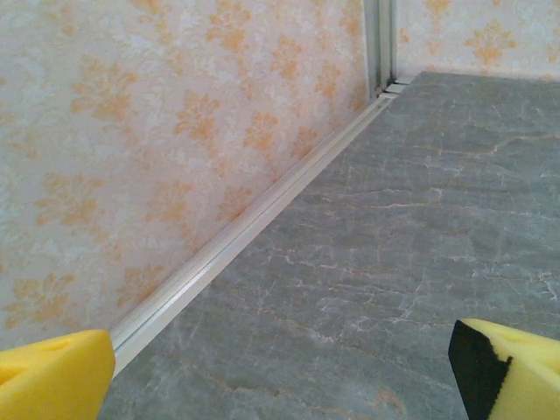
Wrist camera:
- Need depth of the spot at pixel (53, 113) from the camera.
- Roughly 25.9cm
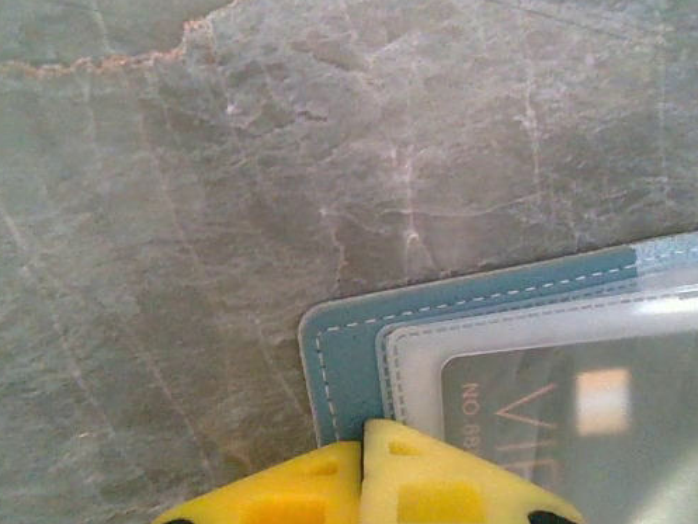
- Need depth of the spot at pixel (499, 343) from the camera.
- Roughly 9.4cm
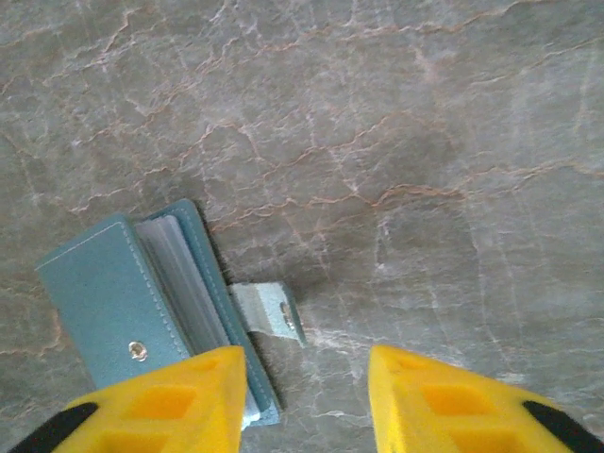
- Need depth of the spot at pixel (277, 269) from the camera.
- Roughly 15.2cm
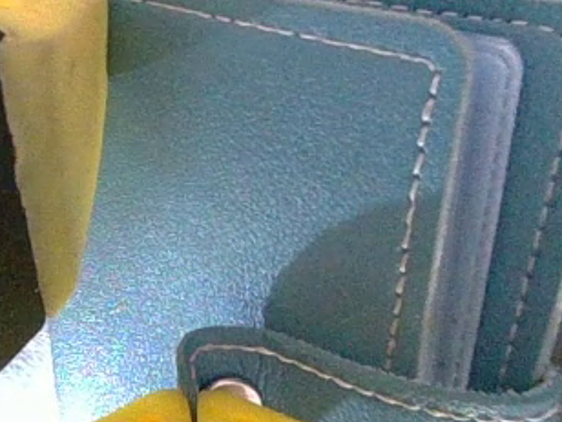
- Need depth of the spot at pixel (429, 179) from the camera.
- Roughly 7.6cm
